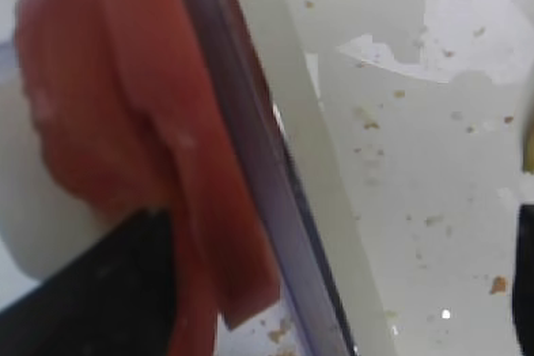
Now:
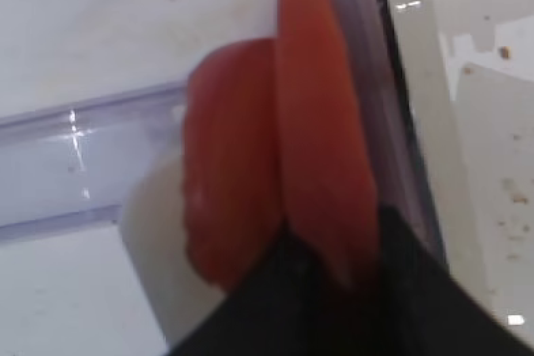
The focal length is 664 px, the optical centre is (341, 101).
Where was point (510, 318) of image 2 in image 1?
[377, 243]
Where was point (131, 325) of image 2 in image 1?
[6, 296]
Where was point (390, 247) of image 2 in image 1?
on the gripper
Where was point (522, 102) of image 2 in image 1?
[361, 31]
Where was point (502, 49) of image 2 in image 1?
out of view
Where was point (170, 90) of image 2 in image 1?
hidden
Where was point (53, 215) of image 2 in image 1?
out of view
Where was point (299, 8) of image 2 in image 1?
out of view
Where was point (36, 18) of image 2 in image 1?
out of view
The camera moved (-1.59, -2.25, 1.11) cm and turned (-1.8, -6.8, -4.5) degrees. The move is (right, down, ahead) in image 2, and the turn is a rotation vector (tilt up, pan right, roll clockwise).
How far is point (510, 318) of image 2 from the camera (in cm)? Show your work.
Match in image 1: (377, 243)
Lens distortion: small
With the camera's turn undone = (377, 243) rotated by (1.8, 6.8, 4.5) degrees = (446, 228)
Parallax in y = 228 - 318 = -90 px
Pixels from centre = 228 - 101 = 127 px
Depth = (focal length · move down - pixels from centre · move ahead) / parallax = (664 · (-2.25) - 127 · 1.11) / (-90) = (-1494 - 140.97) / (-90) = -1634.97 / (-90) = 18.2 cm
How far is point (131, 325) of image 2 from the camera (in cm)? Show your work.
Match in image 1: (6, 296)
Lens distortion: small
With the camera's turn undone = (6, 296) rotated by (1.8, 6.8, 4.5) degrees = (89, 242)
Parallax in y = 242 - 325 = -83 px
Pixels from centre = 242 - 101 = 141 px
Depth = (focal length · move down - pixels from centre · move ahead) / parallax = (664 · (-2.25) - 141 · 1.11) / (-83) = (-1494 - 156.51) / (-83) = -1650.51 / (-83) = 19.9 cm
